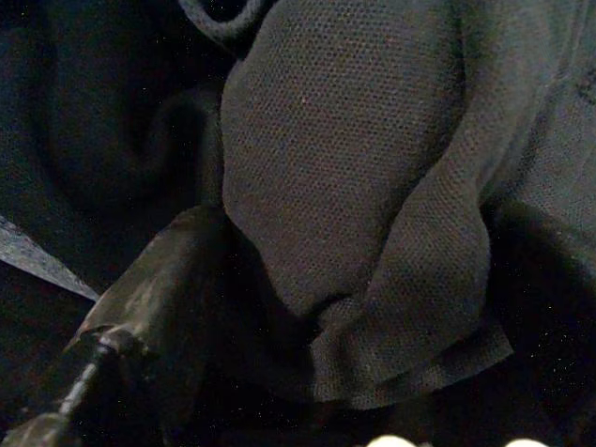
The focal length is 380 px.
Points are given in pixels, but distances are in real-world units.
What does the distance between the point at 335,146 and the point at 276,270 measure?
0.106 ft

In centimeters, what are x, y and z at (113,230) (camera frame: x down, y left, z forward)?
(0.2, 4.4, 9.0)

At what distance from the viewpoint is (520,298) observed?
0.077 meters

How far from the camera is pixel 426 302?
78 millimetres

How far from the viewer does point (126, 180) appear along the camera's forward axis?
0.088m

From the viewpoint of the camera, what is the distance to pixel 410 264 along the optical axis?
7.5 centimetres

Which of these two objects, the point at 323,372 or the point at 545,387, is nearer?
the point at 545,387

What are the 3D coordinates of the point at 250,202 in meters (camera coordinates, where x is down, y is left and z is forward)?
(-0.005, 0.011, 0.085)

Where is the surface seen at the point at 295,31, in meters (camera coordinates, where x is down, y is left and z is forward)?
(-0.036, 0.000, 0.070)

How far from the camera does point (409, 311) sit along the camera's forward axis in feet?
0.262

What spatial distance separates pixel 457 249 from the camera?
73 millimetres

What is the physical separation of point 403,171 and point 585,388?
49 mm

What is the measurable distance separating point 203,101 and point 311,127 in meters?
0.032

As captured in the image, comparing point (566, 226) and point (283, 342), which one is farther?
point (283, 342)

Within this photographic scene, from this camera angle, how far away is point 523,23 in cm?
6.4

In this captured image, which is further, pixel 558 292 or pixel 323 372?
pixel 323 372

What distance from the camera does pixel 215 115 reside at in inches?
3.59

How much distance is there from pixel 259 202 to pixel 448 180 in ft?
0.129

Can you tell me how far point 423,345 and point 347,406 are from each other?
30 mm

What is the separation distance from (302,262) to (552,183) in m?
0.067

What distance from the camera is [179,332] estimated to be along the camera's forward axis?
0.063 meters
